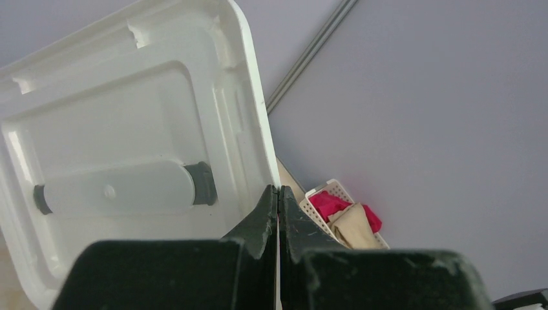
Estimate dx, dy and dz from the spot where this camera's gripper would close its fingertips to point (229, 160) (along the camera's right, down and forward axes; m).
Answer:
(-0.029, -0.016, 0.012)

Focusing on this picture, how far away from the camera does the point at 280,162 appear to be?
3.328ft

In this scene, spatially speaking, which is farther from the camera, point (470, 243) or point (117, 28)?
point (470, 243)

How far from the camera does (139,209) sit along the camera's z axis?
0.198 metres

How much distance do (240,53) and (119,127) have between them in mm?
109

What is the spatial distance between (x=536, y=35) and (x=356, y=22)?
0.417 meters

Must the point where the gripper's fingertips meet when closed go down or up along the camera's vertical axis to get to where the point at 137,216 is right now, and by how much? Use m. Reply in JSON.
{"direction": "down", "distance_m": 0.025}

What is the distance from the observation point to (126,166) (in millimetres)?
196

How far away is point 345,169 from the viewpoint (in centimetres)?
94.7

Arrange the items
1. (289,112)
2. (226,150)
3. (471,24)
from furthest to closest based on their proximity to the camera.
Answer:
(289,112) → (471,24) → (226,150)

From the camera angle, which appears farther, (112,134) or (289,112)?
(289,112)

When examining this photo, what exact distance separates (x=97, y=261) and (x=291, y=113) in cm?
100.2

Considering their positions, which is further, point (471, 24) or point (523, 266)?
point (523, 266)

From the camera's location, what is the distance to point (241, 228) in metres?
0.087

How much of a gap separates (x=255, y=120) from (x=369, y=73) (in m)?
0.774

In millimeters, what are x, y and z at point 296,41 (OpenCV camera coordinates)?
(56, -350, 854)

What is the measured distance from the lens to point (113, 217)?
8.21 inches

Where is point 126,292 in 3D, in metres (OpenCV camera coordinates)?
(-0.017, 0.015, 0.030)

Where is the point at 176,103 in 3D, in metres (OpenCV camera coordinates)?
(-0.063, -0.032, 0.172)

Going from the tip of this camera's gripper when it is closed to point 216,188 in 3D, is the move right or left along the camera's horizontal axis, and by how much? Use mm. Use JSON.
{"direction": "left", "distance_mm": 37}

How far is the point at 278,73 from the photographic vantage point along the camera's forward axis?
3.072ft

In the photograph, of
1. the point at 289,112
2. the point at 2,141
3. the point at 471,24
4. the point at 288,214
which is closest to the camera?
the point at 288,214

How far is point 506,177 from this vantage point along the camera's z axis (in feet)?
2.273

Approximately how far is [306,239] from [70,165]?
220mm

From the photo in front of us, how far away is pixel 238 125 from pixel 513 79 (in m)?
0.769

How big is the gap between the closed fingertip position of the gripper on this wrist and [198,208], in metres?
0.063

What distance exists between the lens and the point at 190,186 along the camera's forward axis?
17.8 cm
